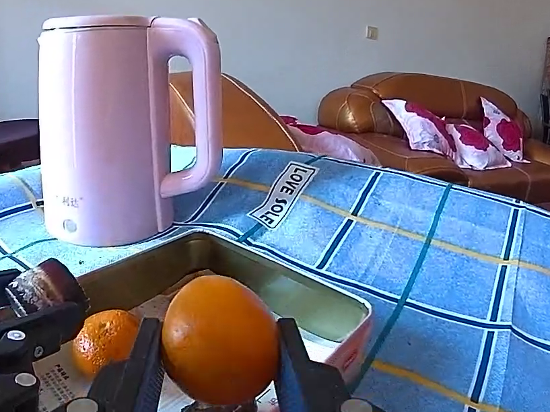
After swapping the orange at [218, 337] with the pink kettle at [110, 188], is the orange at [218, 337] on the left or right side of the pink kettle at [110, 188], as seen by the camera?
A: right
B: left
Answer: B
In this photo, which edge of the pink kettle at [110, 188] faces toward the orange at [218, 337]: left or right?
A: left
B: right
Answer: B
